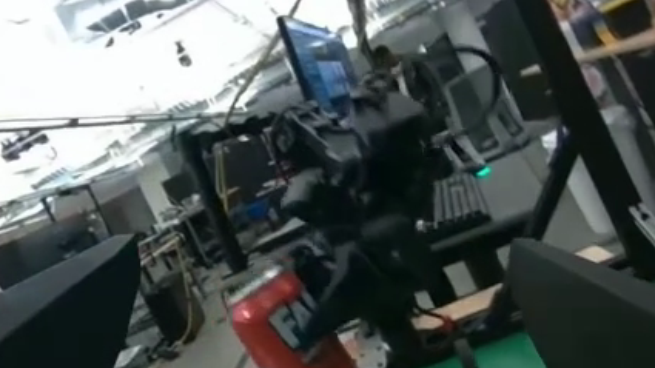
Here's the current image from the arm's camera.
Distance (the surface at (305, 217), the surface at (48, 140)): 5.01 metres
deeper object, the surface at (125, 165) vs the surface at (464, 173): the surface at (125, 165)
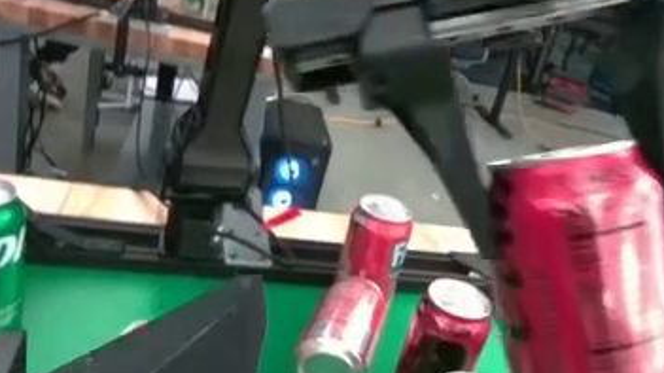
Distance (the surface at (165, 254), the surface at (367, 61)): 0.51 metres
deeper object, the surface at (165, 254) vs the surface at (367, 61): the surface at (165, 254)
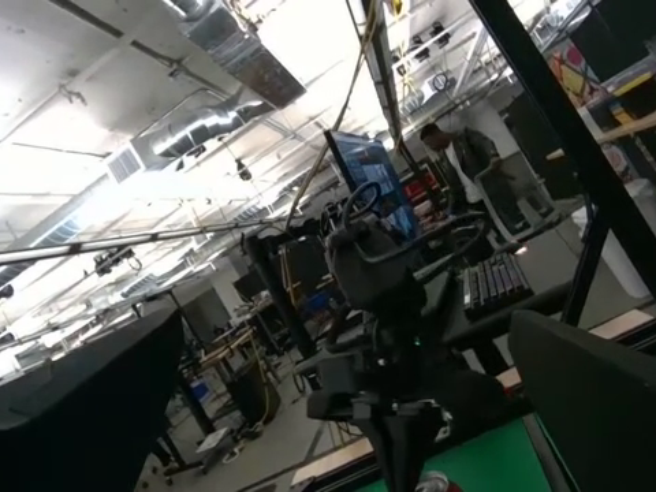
Distance (the surface at (278, 431), the surface at (655, 23)): 4.05 metres
deeper object, the surface at (278, 431) vs the surface at (395, 340): the surface at (278, 431)
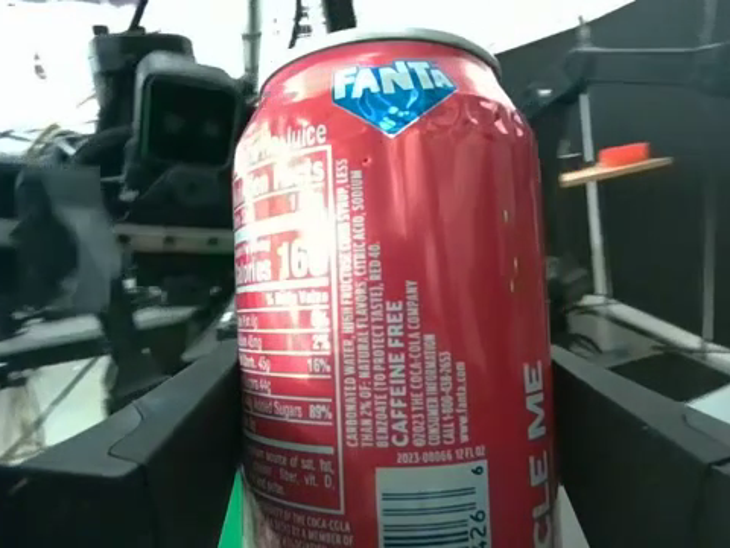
Distance (the surface at (355, 353), the surface at (148, 433)): 0.03 metres
